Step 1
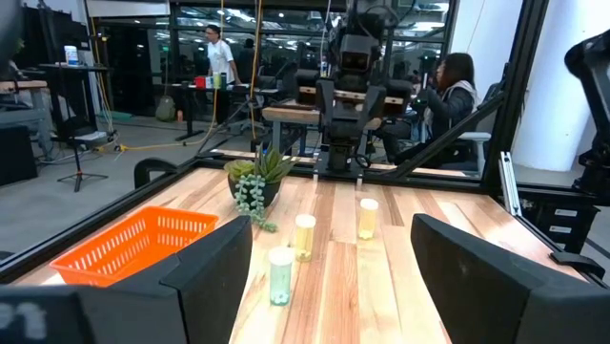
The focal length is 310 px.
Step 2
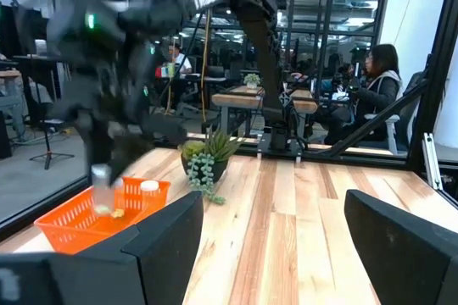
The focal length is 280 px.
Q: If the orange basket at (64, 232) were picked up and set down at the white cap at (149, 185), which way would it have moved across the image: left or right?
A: Right
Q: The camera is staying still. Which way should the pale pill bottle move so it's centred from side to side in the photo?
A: Right
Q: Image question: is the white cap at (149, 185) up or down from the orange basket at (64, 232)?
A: Up
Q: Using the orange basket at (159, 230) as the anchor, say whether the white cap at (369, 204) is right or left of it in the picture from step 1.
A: Right
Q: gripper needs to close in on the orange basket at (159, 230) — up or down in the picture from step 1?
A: Down
